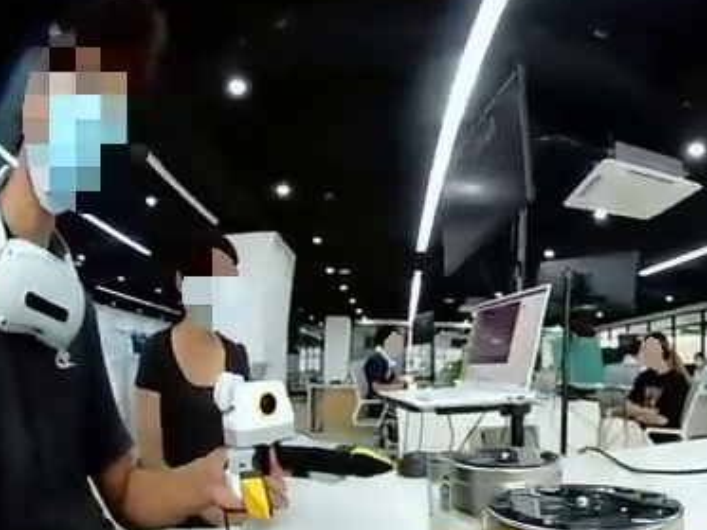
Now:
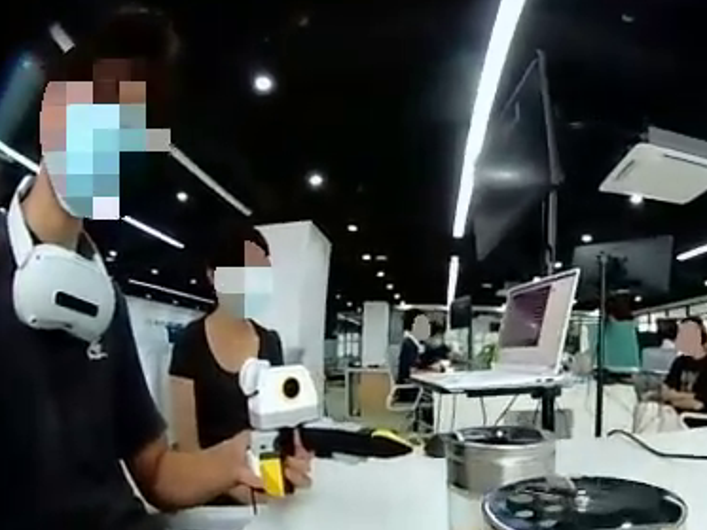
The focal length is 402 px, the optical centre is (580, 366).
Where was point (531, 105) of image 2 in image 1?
[507, 119]
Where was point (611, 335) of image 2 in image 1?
[575, 351]
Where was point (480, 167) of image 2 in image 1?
[449, 180]
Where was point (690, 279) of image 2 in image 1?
[652, 294]
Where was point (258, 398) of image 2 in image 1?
[234, 414]
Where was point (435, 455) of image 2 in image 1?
[409, 474]
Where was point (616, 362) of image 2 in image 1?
[581, 378]
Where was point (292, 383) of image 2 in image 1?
[269, 399]
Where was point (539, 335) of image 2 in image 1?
[508, 352]
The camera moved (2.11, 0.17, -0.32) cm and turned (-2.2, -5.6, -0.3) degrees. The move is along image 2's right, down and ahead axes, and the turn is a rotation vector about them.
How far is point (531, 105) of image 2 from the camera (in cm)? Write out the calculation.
Match in image 1: (507, 119)
Lens distortion: too large to triangulate
Depth ≈ 72.6 cm
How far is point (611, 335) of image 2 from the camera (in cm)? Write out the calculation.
Match in image 1: (575, 351)
Lens distortion: small
With the camera's turn undone = (575, 351) rotated by (2.2, 5.6, 0.3) degrees = (615, 335)
Disparity in x = 615 - 611 = 4 px, too small to triangulate
Depth ≈ 207.3 cm
